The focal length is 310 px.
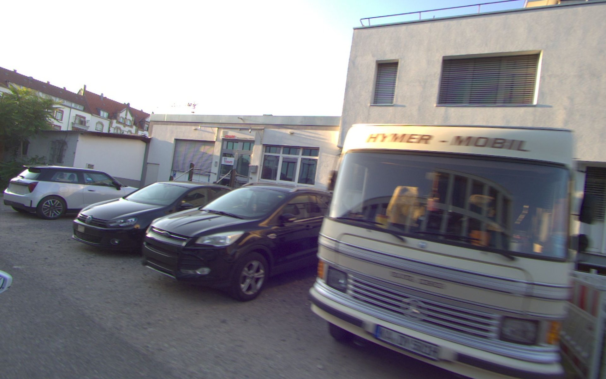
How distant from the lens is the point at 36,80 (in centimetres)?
6994

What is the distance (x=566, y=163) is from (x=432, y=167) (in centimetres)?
104

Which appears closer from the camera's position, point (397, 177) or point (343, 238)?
point (343, 238)

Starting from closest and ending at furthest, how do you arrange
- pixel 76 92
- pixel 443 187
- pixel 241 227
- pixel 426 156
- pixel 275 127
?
pixel 426 156
pixel 241 227
pixel 443 187
pixel 275 127
pixel 76 92

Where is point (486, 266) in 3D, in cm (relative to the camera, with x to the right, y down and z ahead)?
(140, 51, 241)

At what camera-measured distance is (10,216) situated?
8212 mm

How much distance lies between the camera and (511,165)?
2.75 m

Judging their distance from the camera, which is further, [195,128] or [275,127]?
[195,128]

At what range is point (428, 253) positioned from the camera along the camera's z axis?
258 centimetres

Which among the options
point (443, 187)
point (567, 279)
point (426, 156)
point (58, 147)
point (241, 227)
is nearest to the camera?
point (567, 279)

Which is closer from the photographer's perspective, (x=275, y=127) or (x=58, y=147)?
(x=275, y=127)

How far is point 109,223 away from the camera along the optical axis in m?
5.68

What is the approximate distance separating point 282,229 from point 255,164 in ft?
34.0

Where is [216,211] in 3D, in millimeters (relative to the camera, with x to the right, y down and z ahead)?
(-1469, 214, 5212)

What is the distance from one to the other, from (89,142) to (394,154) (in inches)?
672

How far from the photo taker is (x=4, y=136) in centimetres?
1668

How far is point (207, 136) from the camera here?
16.2 m

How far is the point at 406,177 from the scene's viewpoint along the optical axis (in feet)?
14.8

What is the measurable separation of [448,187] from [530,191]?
3.45m

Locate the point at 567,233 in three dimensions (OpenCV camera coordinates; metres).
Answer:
(2.18, 0.28, 2.58)

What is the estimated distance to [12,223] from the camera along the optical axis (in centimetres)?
737

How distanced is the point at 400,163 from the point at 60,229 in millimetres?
8067

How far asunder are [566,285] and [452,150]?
1.31 meters
